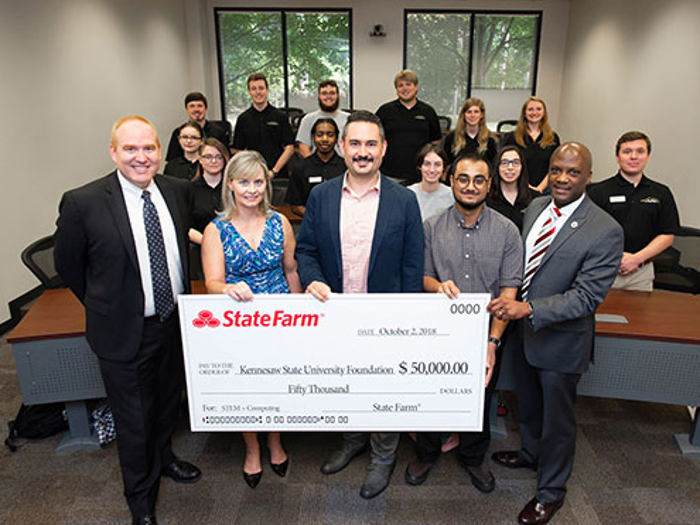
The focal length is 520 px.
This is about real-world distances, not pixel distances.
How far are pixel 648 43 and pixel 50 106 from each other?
600cm

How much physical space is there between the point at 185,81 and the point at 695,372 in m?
7.73

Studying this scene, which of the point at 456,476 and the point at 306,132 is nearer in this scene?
the point at 456,476

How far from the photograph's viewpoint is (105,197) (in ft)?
5.90

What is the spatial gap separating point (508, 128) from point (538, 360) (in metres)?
7.42

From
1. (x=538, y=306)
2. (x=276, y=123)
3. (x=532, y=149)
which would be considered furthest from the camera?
(x=276, y=123)

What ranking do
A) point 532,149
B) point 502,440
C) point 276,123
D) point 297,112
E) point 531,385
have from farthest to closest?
point 297,112, point 276,123, point 532,149, point 502,440, point 531,385

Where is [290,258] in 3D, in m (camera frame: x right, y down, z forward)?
(-0.24, -0.02, 2.14)

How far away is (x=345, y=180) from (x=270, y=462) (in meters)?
1.32

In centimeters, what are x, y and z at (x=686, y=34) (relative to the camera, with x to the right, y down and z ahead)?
(325, -220, 487)

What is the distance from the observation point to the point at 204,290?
2662 millimetres

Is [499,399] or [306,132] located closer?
[499,399]

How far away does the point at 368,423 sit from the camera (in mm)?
1930

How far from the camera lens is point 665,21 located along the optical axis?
5265 mm

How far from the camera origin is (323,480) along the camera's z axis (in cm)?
232

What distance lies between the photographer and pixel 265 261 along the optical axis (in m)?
2.04

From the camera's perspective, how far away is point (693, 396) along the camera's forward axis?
2.28 meters

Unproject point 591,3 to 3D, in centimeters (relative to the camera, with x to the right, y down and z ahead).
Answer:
(341, -365, 718)

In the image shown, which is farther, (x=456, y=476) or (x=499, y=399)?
(x=499, y=399)

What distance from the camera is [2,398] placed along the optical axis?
9.99 ft

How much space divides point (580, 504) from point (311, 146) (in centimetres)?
315

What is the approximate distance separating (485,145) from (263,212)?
2.40m

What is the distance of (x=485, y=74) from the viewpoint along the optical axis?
8.50 meters
